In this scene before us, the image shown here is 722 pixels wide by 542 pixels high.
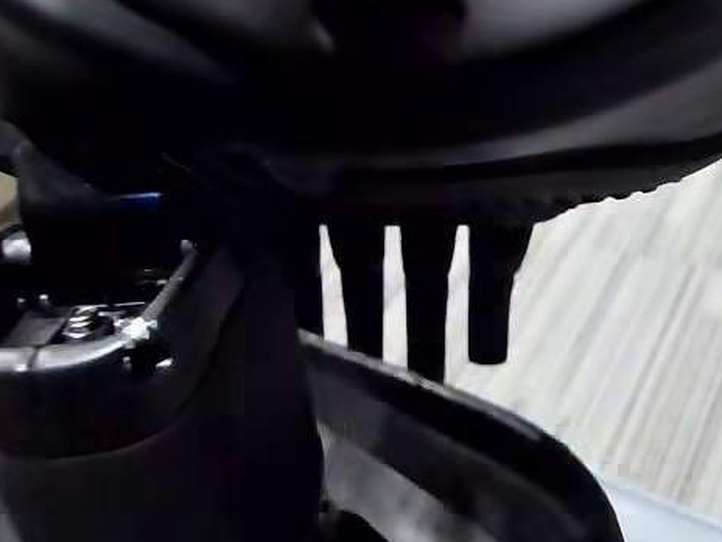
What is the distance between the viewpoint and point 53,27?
49 millimetres

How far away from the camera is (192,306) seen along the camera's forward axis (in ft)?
0.175

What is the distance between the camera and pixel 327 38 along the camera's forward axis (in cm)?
5.0

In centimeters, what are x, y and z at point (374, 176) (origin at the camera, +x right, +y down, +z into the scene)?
(0.2, -1.2, 5.9)

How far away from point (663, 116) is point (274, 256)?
5.2 cm

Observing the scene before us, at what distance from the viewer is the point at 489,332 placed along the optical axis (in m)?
0.145

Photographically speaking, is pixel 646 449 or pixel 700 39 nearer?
pixel 700 39

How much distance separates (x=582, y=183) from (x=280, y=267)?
0.043 m

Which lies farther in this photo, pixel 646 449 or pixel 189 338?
pixel 646 449

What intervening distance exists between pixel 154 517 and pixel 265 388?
20 millimetres

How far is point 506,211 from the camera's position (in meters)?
0.067

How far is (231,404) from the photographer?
59 mm

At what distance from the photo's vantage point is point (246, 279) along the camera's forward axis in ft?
0.203

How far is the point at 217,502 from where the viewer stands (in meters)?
0.058

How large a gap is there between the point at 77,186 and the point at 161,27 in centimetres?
2.2

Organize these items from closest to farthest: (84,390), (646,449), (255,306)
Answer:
(84,390), (255,306), (646,449)

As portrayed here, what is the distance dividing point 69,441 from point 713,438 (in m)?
0.684

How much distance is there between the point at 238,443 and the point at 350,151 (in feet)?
0.131

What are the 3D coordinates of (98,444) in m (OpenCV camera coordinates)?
(-0.026, 0.017, 0.046)

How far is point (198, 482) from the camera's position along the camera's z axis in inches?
2.16

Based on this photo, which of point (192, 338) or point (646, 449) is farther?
point (646, 449)

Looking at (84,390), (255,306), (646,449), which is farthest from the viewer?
(646,449)

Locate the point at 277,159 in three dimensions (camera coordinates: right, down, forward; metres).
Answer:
(-0.010, -0.013, 0.058)
